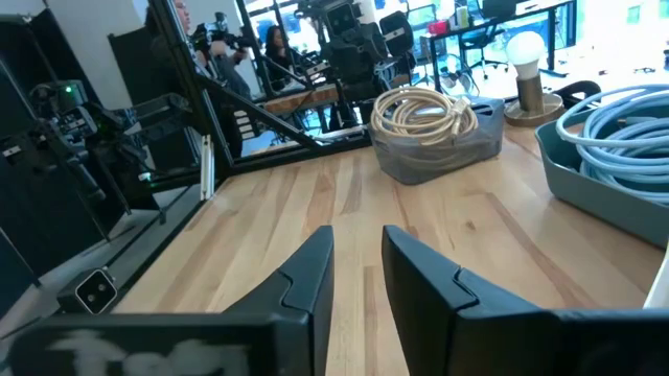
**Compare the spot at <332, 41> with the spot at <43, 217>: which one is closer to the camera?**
The spot at <332, 41>

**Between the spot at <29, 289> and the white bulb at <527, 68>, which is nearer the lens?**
The white bulb at <527, 68>

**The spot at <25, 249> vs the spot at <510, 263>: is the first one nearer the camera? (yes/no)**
No

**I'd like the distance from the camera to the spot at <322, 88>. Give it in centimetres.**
Roughly 166.6 cm

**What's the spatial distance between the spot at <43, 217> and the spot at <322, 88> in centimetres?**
Roughly 206.2 cm

